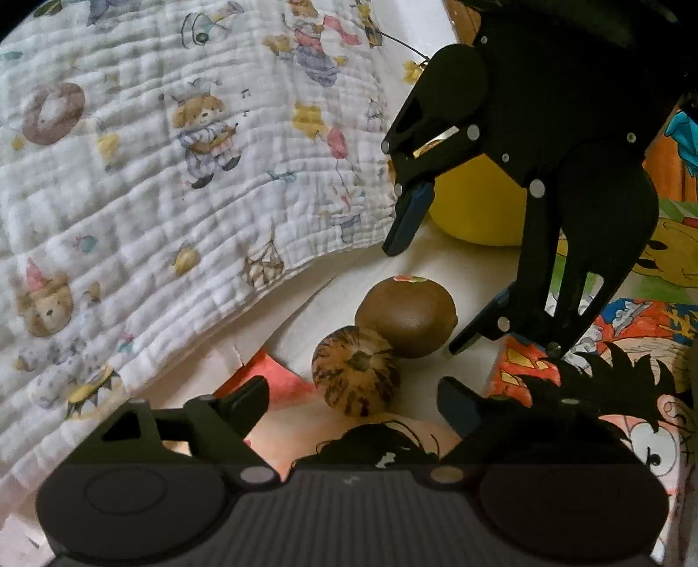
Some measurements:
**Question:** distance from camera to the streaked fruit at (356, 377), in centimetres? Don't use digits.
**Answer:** sixteen centimetres

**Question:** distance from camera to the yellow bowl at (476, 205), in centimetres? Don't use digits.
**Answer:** twenty-five centimetres

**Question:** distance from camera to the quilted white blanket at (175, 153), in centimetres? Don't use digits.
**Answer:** fourteen centimetres

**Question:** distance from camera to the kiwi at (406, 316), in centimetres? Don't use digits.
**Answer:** nineteen centimetres

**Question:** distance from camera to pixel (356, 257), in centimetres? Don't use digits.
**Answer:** twenty-nine centimetres

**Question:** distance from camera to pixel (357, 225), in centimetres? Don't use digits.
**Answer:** twenty-five centimetres

